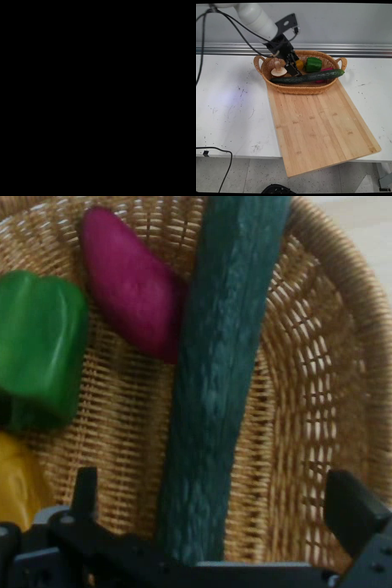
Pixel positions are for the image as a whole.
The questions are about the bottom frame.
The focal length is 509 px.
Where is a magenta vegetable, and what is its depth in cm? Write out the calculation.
Location: (131, 281)
Endpoints: (102, 315), (159, 258)
Size in the image = sqrt((159 - 102)^2 + (315 - 258)^2) = 81 px
Actual size: about 4.7 cm
Depth = focal length * actual size / size in the image = 509 * 4.7 / 81 = 29.5 cm
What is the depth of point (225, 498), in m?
0.25
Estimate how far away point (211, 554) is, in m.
0.25
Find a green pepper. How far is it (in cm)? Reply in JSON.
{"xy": [22, 350], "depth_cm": 26.4}
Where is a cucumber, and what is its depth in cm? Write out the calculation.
Location: (225, 357)
Endpoints: (178, 364), (251, 378)
Size in the image = sqrt((251 - 178)^2 + (378 - 364)^2) = 74 px
Actual size: about 3.6 cm
Depth = focal length * actual size / size in the image = 509 * 3.6 / 74 = 24.8 cm
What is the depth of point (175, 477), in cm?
25.0
